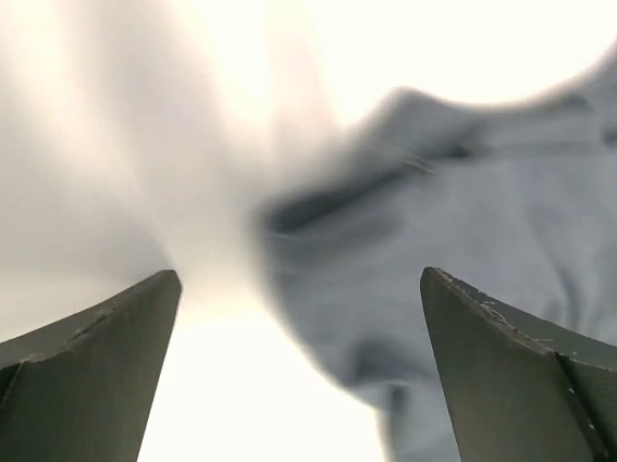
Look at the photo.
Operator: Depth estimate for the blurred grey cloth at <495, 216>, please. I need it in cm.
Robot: 20.3
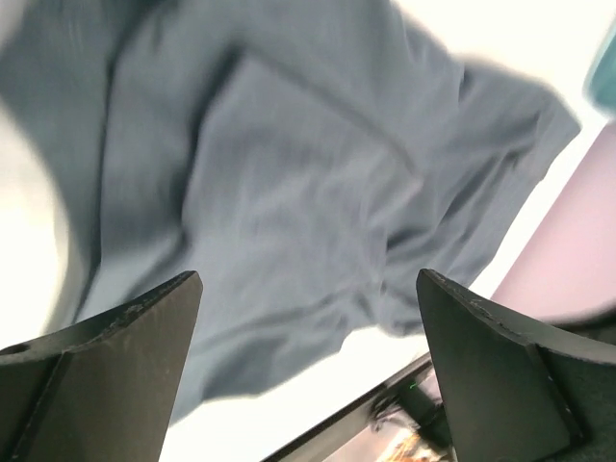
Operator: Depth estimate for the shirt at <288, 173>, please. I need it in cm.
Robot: 20.2
